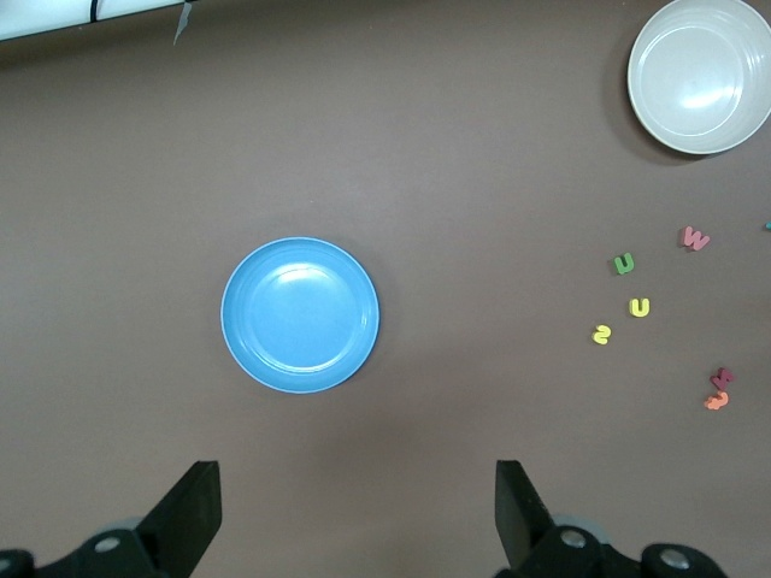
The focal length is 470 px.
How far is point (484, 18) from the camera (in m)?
0.595
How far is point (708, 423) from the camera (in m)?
0.640
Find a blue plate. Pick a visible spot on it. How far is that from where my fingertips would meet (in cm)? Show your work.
Where the fingertips would meet: at (359, 470), depth ≈ 16.4 cm
Blue plate: at (301, 313), depth ≈ 60.5 cm
Forward = object depth − fingertip depth = 60.5 − 16.4 = 44.1 cm
Right of the fingertips ≈ -10.3 cm
Down from the fingertips ≈ -3.7 cm
Distance = √(forward² + right² + down²) = √(44.1² + (-10.3)² + (-3.7)²) = 45.4 cm
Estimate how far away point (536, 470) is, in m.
0.636
